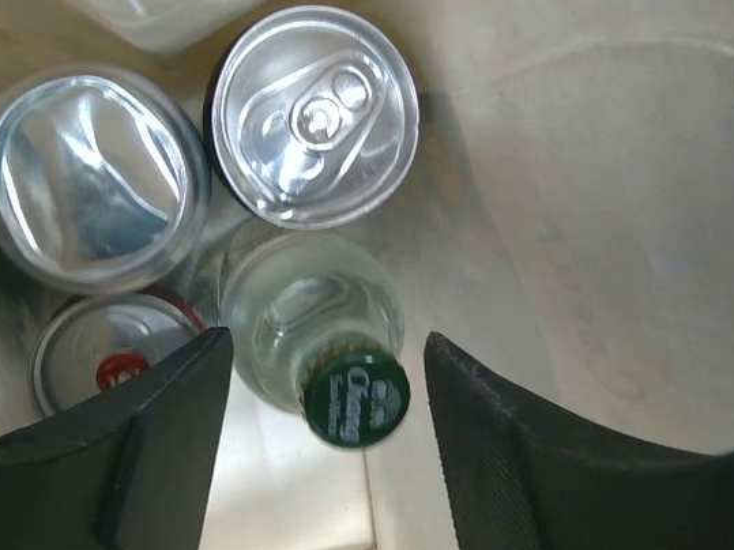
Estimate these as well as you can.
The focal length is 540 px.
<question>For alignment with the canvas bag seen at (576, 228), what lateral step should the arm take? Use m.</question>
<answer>Right by 0.05 m</answer>
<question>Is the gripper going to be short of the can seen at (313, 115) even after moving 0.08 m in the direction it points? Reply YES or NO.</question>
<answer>NO</answer>
